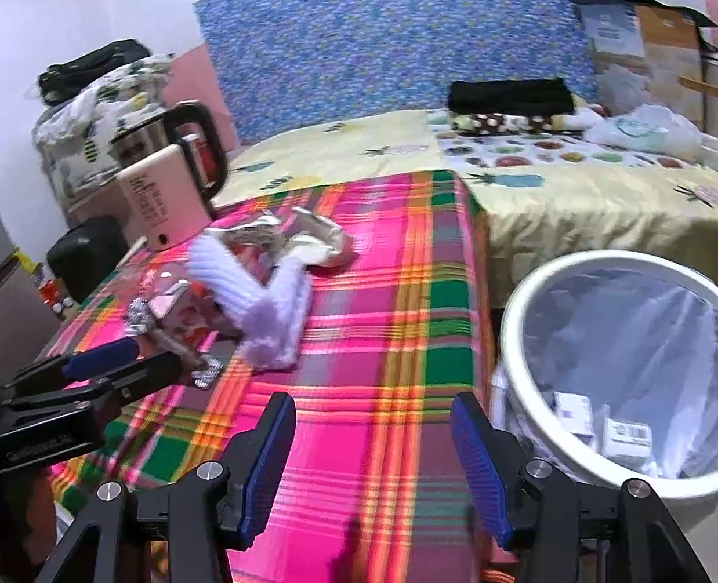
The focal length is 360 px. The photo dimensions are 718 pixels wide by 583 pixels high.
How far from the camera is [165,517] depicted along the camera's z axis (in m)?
0.061

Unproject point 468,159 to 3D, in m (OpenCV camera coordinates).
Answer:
(0.263, -0.322, 0.798)

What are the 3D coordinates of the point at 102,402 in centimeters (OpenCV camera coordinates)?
(-11.1, 4.6, 12.0)

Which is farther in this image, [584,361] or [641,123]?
[641,123]

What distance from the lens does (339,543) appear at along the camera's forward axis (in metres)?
0.148

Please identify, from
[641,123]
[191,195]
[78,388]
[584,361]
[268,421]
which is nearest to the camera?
[268,421]

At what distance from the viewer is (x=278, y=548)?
5.88 inches

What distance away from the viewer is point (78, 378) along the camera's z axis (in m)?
0.177

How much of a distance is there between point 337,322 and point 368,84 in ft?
4.453

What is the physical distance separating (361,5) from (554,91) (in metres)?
0.824

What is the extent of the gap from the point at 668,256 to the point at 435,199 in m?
0.480

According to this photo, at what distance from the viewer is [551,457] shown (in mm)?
164

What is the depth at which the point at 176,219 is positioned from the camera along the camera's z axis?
0.528 m

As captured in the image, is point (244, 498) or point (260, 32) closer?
point (244, 498)

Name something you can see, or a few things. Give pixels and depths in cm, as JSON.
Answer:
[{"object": "bin", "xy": [639, 369], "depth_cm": 27.3}]

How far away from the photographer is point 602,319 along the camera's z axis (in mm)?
290

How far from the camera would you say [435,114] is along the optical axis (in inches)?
49.70

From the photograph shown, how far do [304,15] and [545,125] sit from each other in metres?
1.048
